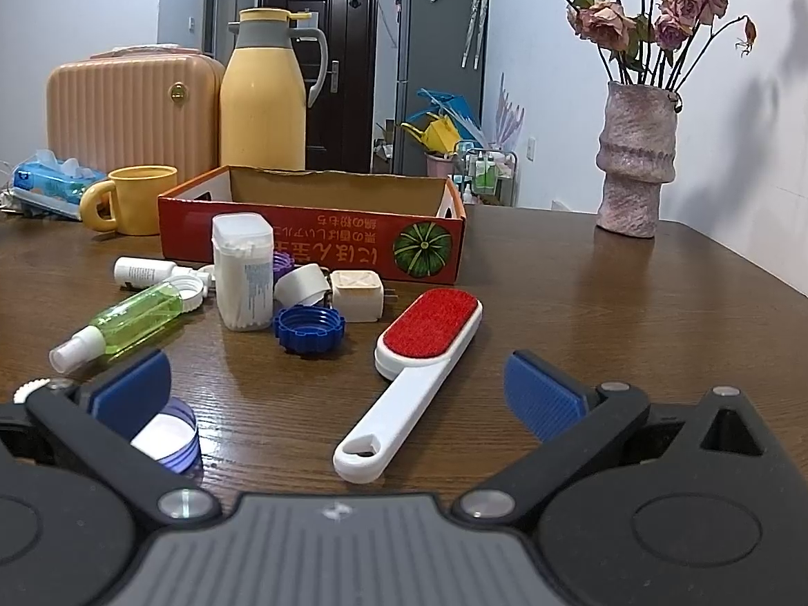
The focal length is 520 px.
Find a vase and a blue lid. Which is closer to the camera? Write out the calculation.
Vase: pixel (639, 134), depth ~ 67.0 cm
Blue lid: pixel (304, 330), depth ~ 37.6 cm
Compare the depths: 37.6 < 67.0
Closer to the camera: blue lid
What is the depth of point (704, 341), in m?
0.387
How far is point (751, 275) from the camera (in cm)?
55.6
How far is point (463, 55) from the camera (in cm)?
308.5
